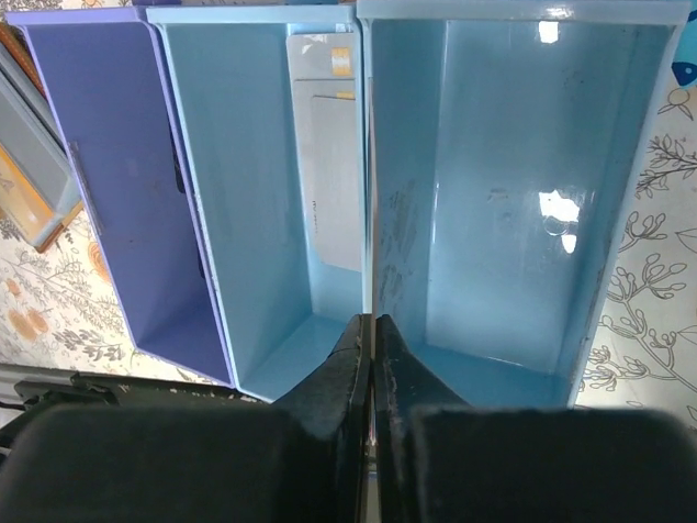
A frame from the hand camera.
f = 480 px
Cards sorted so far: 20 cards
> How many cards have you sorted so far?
20 cards
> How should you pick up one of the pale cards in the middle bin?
Pinch it gently by its edge
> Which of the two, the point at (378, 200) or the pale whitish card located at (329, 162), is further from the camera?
The pale whitish card located at (329, 162)
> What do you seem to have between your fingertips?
Something thin and flat, seen edge-on
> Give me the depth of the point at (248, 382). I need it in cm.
23.4 cm
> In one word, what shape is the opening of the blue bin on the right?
Rectangular
